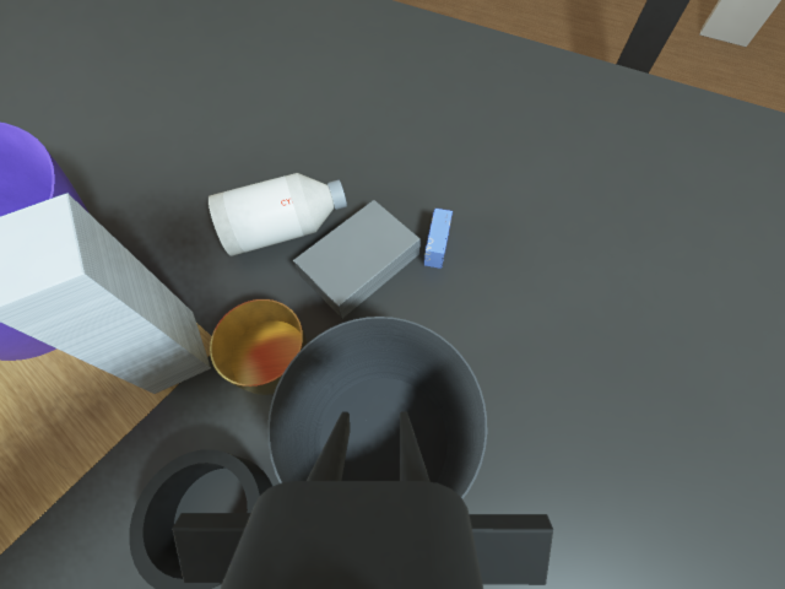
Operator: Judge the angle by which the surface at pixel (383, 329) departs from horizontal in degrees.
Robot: 89°
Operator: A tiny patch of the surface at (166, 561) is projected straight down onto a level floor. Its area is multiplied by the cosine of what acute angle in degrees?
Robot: 90°
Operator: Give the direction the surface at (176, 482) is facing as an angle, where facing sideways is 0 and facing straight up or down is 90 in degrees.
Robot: 0°
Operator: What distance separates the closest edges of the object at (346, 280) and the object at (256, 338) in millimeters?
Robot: 37 mm
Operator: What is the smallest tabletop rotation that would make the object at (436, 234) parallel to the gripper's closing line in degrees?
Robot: 78°
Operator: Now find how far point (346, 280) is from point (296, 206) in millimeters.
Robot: 91 mm
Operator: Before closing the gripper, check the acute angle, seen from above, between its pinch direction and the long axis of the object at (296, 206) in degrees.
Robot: 19°
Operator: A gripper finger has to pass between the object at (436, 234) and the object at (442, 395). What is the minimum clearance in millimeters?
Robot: 119 mm
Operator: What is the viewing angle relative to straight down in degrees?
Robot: 27°
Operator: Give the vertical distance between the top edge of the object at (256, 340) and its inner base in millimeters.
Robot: 41 mm
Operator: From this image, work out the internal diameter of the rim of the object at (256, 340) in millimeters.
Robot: 79 mm
